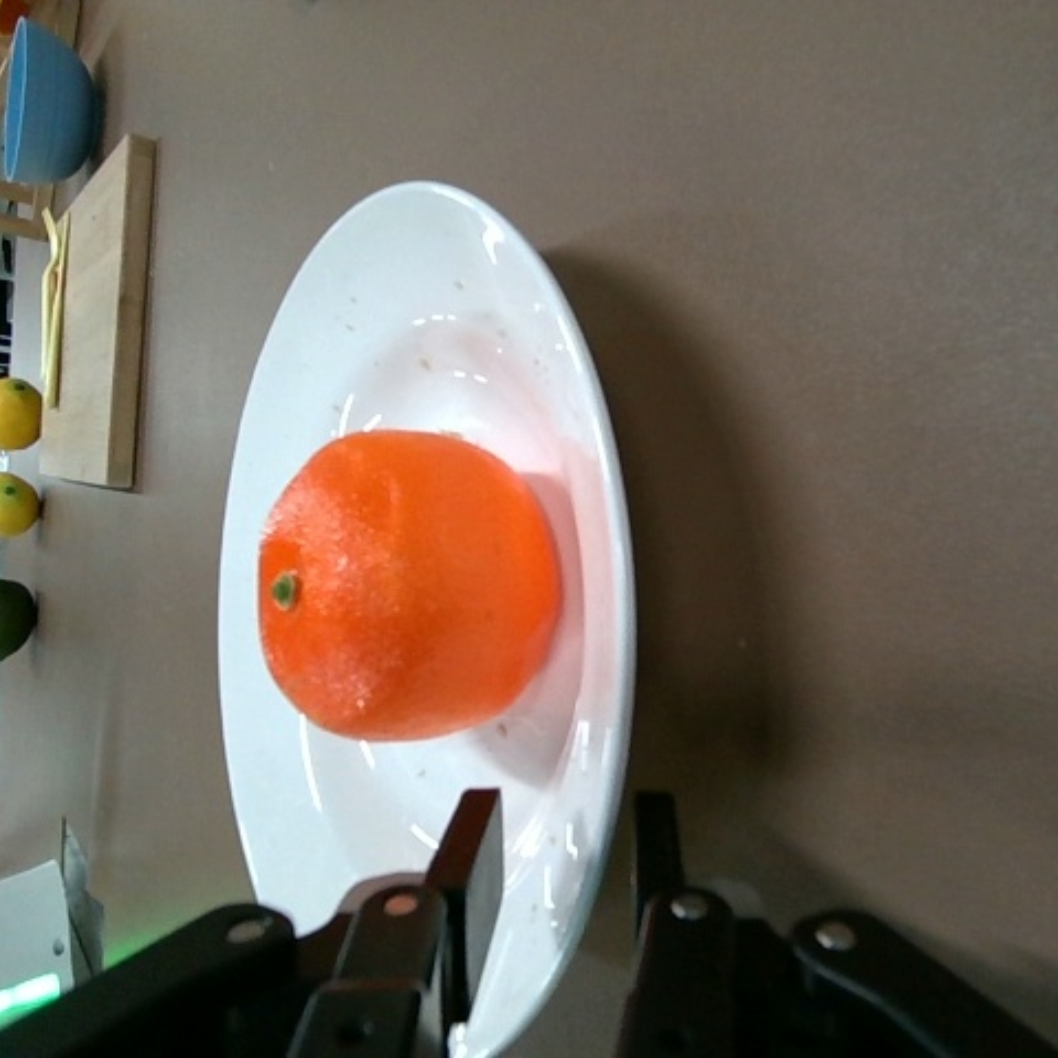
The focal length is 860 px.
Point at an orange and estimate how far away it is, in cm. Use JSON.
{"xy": [406, 563], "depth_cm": 17.2}
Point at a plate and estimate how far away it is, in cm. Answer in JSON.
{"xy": [422, 318], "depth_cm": 23.9}
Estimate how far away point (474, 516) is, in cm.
18.3
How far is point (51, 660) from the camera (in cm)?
83.3
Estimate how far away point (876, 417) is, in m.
0.153
